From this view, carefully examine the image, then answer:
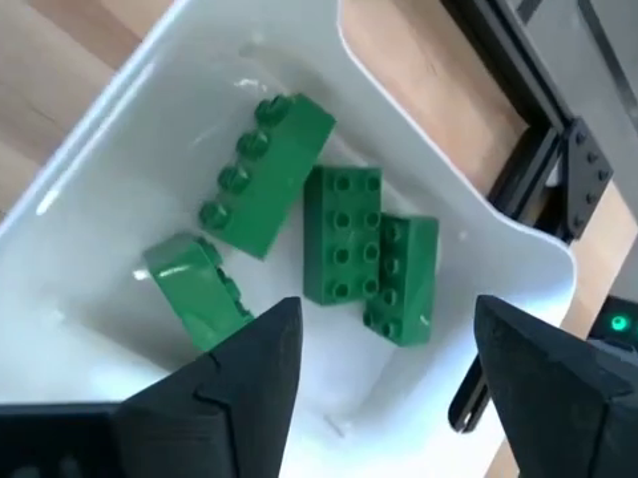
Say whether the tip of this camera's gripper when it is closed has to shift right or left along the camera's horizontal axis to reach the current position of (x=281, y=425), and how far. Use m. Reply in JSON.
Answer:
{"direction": "left", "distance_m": 0.026}

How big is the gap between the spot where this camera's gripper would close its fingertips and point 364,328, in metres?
0.14

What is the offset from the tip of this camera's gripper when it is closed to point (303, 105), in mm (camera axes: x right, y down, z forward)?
(-24, -71, 61)

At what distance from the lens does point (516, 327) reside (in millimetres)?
82

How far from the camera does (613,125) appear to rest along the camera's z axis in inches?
71.71

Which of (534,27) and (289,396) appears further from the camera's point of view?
(534,27)

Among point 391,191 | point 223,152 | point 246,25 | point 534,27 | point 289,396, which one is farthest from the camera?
point 534,27

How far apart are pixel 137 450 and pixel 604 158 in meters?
0.34

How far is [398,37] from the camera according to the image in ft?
0.73

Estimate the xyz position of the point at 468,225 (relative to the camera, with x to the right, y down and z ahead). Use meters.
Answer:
(0.076, -0.007, 0.215)

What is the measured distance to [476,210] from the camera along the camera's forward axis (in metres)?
0.20

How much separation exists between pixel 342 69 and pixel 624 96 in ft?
7.34

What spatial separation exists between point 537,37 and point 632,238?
1455 millimetres

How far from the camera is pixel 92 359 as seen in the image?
0.609 feet

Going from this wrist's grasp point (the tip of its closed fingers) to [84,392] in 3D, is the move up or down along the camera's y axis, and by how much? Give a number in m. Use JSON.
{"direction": "down", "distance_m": 0.043}

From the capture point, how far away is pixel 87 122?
96 mm

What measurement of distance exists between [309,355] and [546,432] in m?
0.16

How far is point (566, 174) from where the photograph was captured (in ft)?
0.89

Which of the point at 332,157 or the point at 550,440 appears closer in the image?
the point at 550,440

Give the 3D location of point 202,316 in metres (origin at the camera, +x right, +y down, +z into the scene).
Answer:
(-0.044, 0.029, 0.167)

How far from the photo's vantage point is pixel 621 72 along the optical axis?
1.79 m

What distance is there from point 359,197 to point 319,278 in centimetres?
4.1

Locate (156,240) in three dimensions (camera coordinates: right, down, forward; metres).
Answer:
(-0.070, 0.001, 0.192)

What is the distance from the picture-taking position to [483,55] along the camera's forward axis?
24.8 centimetres

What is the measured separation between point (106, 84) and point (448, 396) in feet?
0.70

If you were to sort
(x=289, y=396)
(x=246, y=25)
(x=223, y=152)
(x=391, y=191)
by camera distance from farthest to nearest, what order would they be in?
(x=391, y=191) → (x=223, y=152) → (x=246, y=25) → (x=289, y=396)

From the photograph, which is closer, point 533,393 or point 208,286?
point 533,393
